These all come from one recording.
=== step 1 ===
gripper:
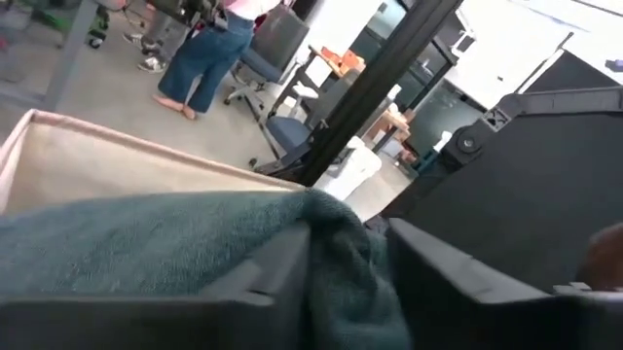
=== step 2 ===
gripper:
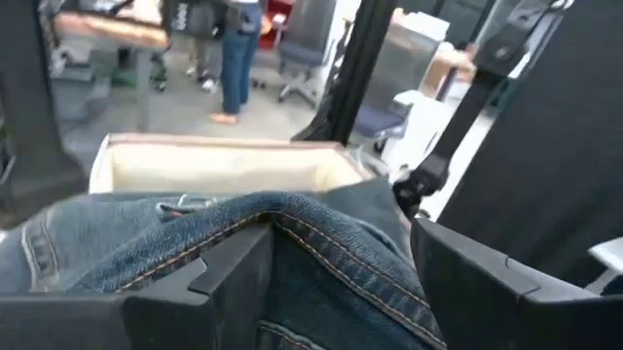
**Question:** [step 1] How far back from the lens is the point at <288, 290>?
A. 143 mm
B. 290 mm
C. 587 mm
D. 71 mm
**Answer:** D.

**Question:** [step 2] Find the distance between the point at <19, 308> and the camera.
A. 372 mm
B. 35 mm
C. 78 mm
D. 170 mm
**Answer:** B.

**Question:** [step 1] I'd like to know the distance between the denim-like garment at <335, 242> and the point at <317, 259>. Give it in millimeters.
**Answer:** 8 mm

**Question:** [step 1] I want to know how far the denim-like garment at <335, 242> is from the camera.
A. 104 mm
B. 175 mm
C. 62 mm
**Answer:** A.

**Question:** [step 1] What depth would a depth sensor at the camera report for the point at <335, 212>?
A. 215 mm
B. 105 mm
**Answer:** B.

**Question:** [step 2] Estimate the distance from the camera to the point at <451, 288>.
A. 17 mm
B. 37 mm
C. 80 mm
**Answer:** C.

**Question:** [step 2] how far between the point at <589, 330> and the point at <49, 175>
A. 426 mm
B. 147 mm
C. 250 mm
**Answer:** A.

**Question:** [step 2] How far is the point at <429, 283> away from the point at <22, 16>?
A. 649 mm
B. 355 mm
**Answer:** B.

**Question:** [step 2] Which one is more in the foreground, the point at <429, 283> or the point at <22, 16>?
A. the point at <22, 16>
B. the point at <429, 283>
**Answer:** B.

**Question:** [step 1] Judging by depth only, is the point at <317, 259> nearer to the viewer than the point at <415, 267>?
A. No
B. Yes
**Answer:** A.

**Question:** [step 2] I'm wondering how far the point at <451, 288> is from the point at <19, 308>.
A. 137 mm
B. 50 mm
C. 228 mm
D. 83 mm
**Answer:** D.

